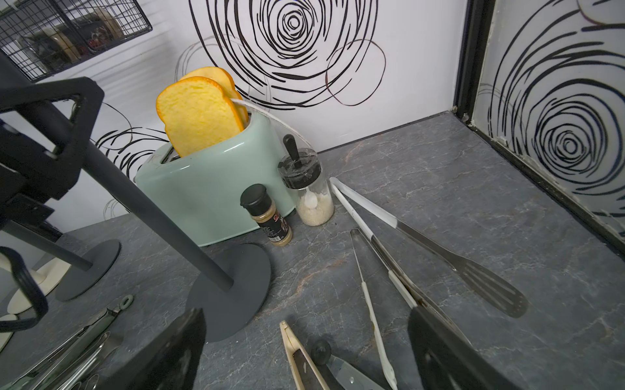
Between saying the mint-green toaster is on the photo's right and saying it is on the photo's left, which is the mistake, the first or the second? the first
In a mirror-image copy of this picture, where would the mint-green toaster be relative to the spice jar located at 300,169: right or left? right
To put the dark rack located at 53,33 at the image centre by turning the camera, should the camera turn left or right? left
